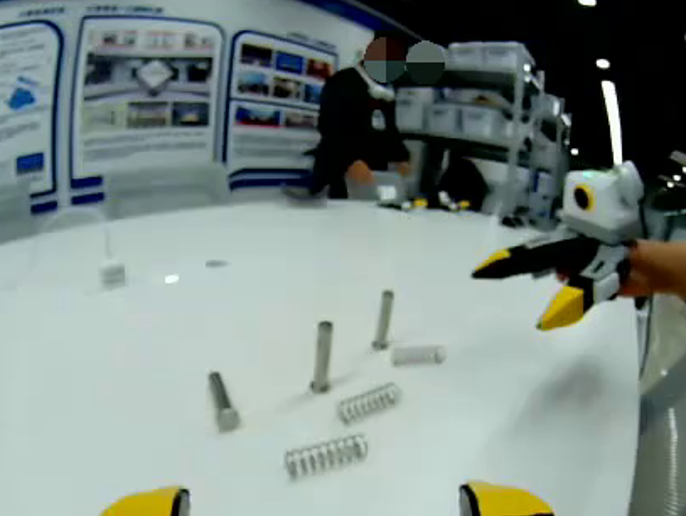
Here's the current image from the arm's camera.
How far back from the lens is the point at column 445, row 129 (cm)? around 264.5 centimeters
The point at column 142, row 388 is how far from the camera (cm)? around 23.8 centimeters
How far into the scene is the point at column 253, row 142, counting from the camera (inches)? around 94.2 inches
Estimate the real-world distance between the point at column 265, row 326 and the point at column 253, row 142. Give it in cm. around 228.2 centimeters
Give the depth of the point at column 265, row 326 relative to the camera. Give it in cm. around 36.5 centimeters
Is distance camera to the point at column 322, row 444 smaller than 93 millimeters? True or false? false
